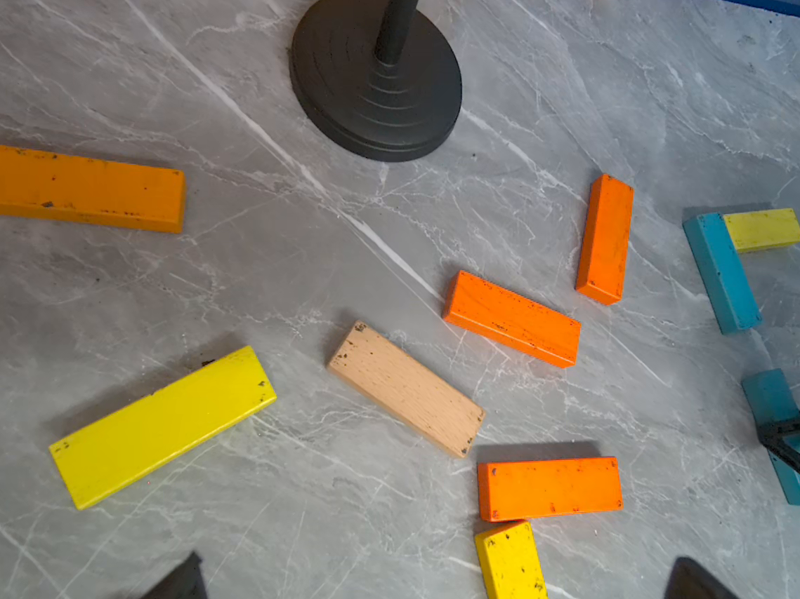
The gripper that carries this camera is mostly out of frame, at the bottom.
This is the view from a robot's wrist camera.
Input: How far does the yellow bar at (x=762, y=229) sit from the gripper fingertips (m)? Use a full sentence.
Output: The yellow bar at (x=762, y=229) sits 0.424 meters from the gripper's fingertips.
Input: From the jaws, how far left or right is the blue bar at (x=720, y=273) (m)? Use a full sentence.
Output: Measured left/right from the fingertips, the blue bar at (x=720, y=273) sits 0.217 meters right.
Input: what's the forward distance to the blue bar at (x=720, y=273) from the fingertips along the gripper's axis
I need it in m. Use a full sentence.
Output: The approach-axis offset between the TCP and the blue bar at (x=720, y=273) is 0.279 meters.
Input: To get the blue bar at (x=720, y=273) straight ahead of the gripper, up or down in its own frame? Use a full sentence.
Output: To aim directly at the blue bar at (x=720, y=273), the end effector must shift, in its own frame, down.
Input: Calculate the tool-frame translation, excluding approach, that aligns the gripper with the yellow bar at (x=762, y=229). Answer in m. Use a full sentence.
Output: The sideways and vertical offset from the gripper's axis to the yellow bar at (x=762, y=229) is 0.271 meters right and 0.029 meters down.
